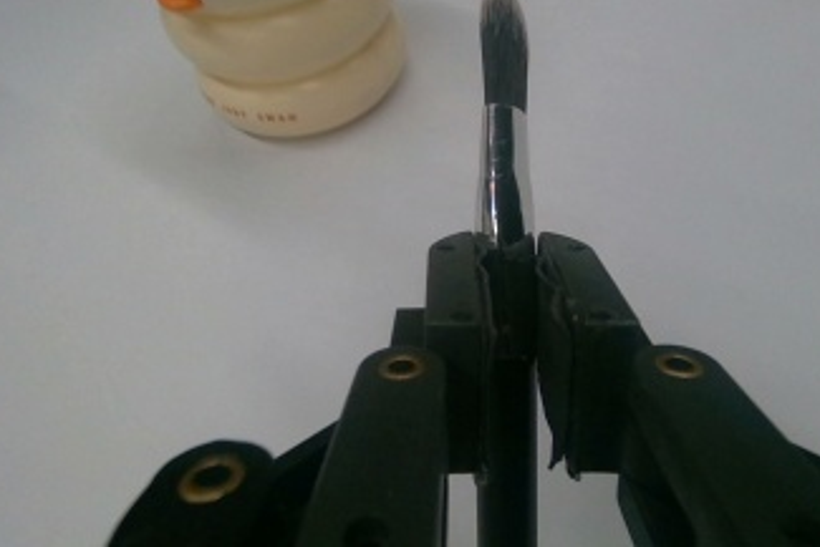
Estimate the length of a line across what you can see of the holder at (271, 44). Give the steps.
True span ≈ 10.1 cm
Opposite edges: (170, 40), (402, 40)
Apparent span = 402 - 170 = 232 px
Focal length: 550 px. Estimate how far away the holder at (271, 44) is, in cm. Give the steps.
Depth = focal length · true span / apparent span = 550 · 10.1 / 232 = 23.9 cm
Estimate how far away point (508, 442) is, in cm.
8.9
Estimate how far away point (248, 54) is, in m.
0.220
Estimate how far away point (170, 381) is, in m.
0.199
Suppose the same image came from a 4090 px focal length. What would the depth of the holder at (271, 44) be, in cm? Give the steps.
Depth = focal length · true span / apparent span = 4090 · 10.1 / 232 = 178.1 cm
